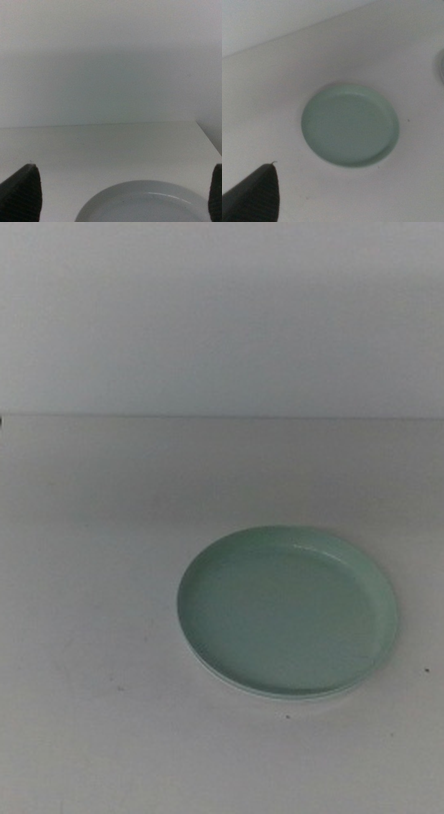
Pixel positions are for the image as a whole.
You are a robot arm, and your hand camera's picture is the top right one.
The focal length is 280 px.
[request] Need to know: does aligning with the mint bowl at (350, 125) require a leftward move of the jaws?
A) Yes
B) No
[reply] A
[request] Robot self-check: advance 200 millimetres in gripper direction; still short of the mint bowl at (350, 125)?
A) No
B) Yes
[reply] B
